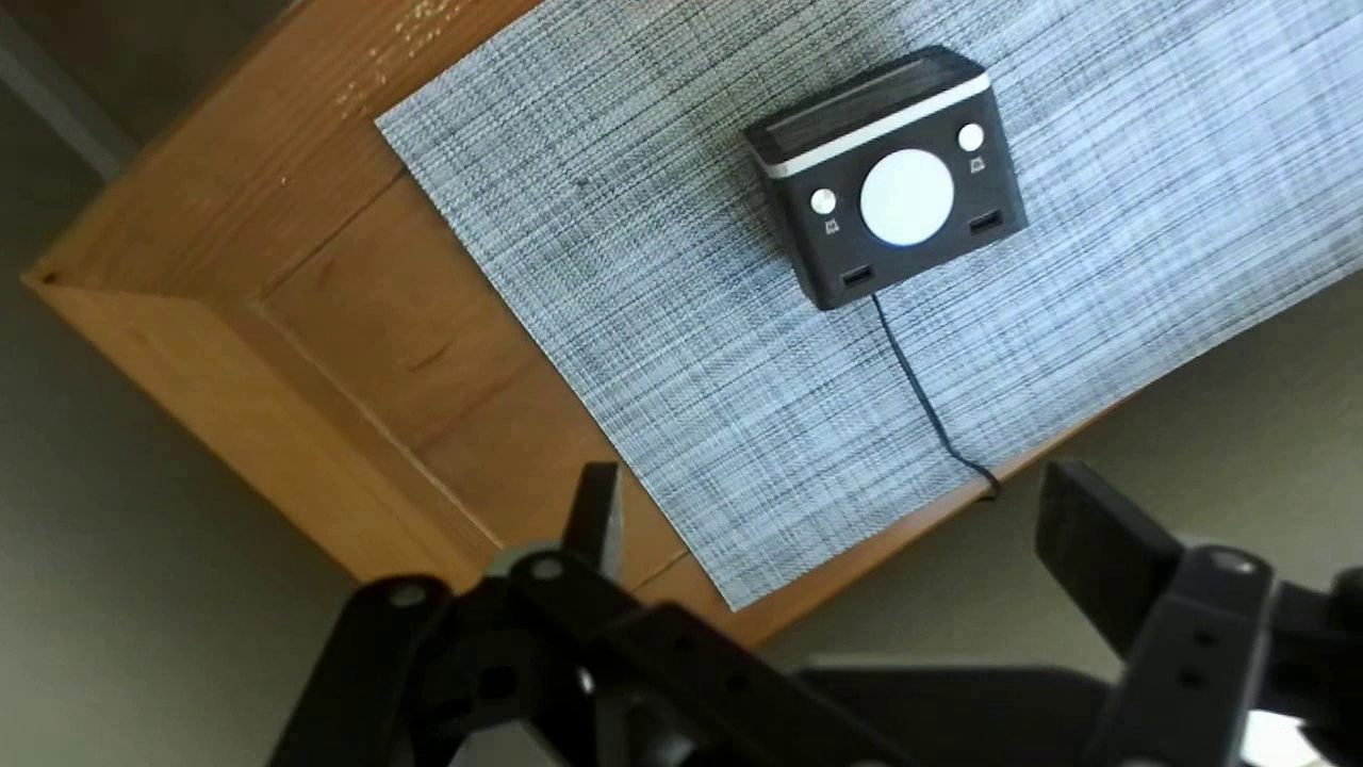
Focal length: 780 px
Prompt: Please tell me the depth of the clock near (895, 185) as seen from the camera. In inches, please.
Response: 13.0in

Prompt: Give me the width of the clock near (895, 185), please. In inches, please.
Response: 3.9in

